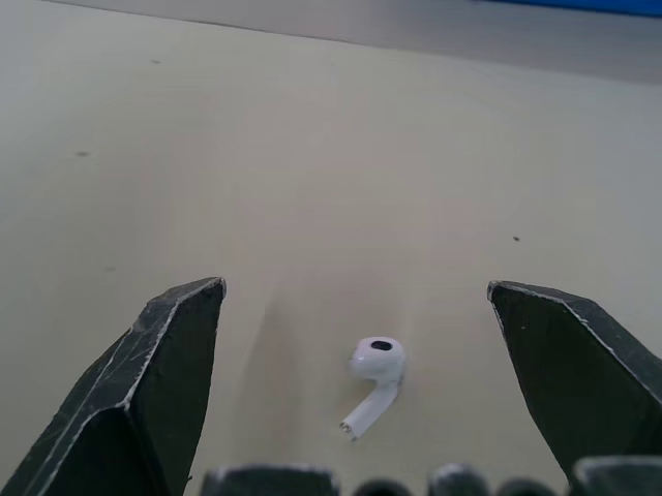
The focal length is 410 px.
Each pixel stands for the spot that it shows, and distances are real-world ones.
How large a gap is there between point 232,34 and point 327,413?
21.1 cm

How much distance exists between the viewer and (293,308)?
0.130m

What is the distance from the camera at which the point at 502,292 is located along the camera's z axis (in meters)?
0.096

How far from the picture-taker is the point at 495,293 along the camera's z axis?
0.098m

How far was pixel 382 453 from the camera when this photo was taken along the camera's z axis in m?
0.105

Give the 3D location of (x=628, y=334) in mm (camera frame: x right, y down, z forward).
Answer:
(49, 14, 67)

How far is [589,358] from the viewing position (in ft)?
0.221

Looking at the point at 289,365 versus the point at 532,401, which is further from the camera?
the point at 289,365

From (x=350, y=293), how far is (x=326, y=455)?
0.160 feet

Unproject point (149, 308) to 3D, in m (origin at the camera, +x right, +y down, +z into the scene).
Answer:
(-0.034, 0.011, 0.073)

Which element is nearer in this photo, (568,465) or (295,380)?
(568,465)

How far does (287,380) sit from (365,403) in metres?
0.023

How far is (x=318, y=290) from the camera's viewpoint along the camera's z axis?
134 millimetres

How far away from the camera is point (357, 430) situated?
0.356ft

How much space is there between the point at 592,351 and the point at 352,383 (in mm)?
65

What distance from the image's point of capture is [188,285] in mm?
94

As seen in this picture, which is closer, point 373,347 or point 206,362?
point 206,362
